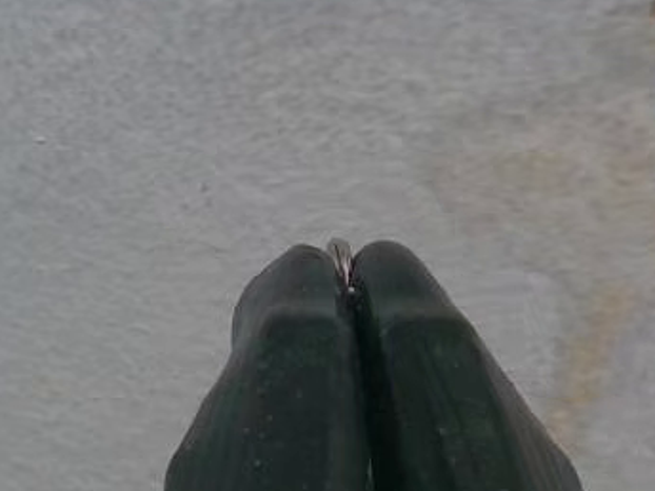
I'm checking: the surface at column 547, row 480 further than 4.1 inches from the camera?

Nope

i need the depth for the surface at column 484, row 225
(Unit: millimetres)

127

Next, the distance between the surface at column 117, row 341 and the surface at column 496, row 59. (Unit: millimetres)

85

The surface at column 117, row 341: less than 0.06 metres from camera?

Nope

